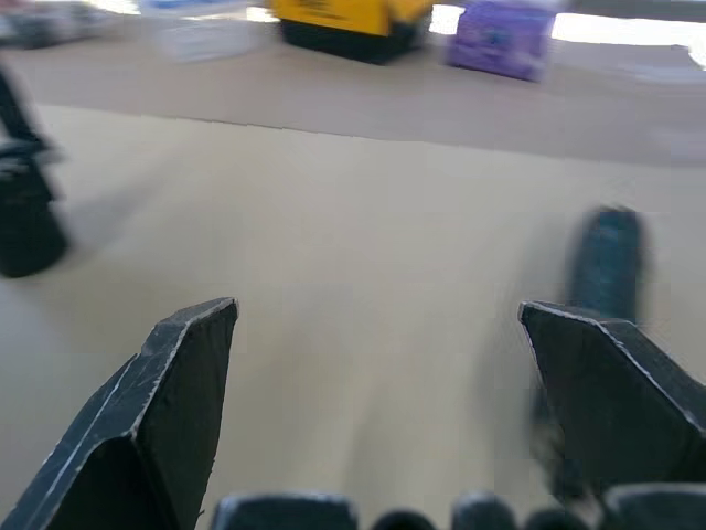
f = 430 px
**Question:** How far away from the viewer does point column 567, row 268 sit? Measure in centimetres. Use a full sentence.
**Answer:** From the lens, point column 567, row 268 is about 23.5 cm away.

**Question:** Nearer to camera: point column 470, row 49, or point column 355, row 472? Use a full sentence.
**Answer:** Checking point column 470, row 49 against point column 355, row 472, the one with less depth is point column 355, row 472.

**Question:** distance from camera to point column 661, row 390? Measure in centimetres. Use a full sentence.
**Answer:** Point column 661, row 390 lies at roughly 6.1 cm from the camera.

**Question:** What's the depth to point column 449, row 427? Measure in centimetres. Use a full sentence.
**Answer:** Seen from the camera, point column 449, row 427 lies at a depth of 17.6 cm.

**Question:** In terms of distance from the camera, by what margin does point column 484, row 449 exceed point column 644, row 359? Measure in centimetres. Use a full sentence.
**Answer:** The front-to-back separation from point column 644, row 359 back to point column 484, row 449 is 10.2 cm.

